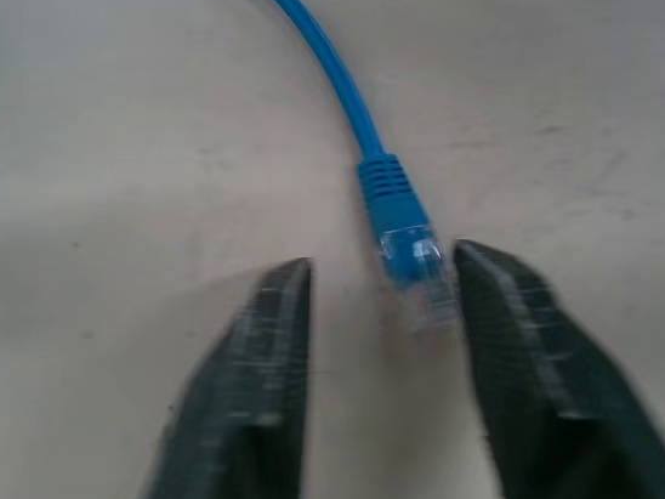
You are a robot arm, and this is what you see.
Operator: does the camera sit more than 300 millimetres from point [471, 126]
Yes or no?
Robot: no
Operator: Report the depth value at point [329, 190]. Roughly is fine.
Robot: 113 millimetres
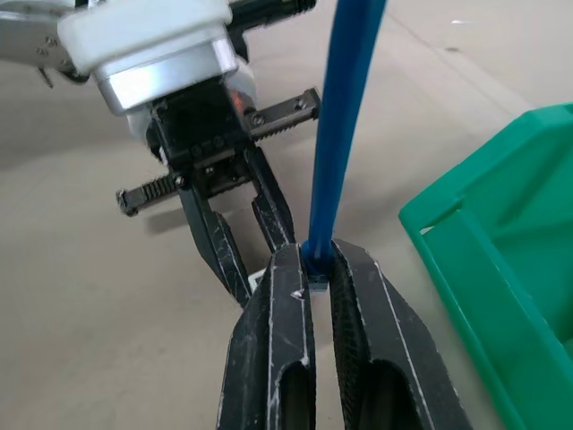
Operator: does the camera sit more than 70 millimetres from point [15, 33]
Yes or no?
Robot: yes
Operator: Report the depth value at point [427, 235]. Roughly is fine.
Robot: 150 millimetres
